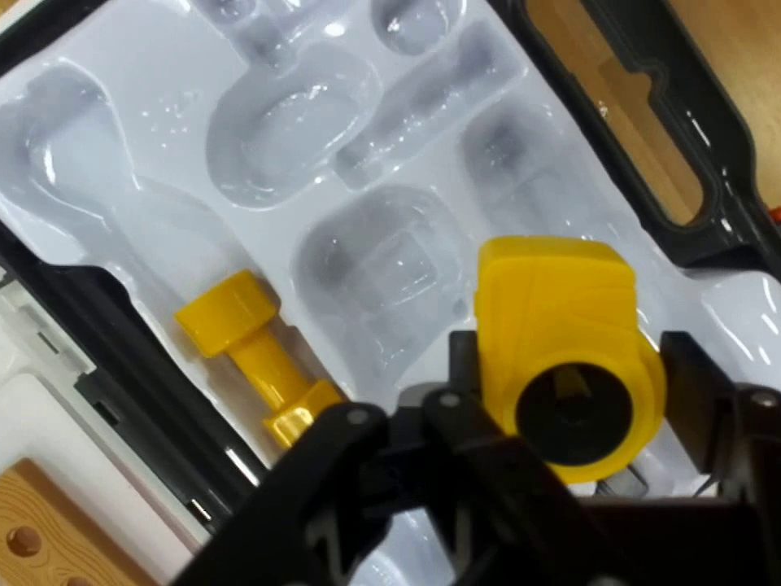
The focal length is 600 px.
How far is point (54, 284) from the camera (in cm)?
20.8
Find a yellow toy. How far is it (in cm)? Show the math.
Pixel: (570, 365)
Edges: (560, 237), (581, 481)
Span in the image = √((581 − 560)² + (481 − 237)²) = 245 px
True span ≈ 6.5 cm
Distance = focal length × true span / span in the image = 600 × 6.5 / 245 = 15.9 cm
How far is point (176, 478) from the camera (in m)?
0.211
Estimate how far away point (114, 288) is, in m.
0.214
